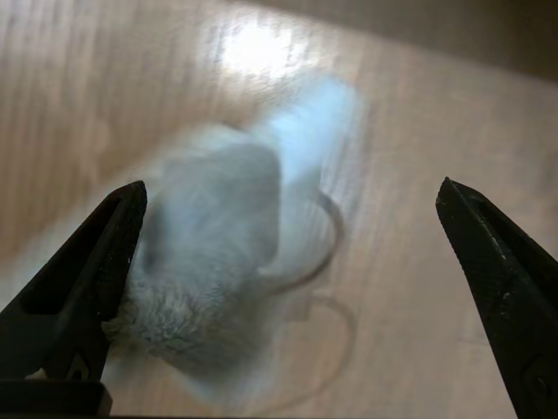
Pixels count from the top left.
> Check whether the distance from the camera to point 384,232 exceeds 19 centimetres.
yes
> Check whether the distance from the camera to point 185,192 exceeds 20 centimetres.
yes
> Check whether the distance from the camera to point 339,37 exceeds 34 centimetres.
no
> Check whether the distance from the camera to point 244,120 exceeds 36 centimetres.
no
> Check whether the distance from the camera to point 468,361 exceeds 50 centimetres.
no
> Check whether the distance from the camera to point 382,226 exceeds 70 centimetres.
no
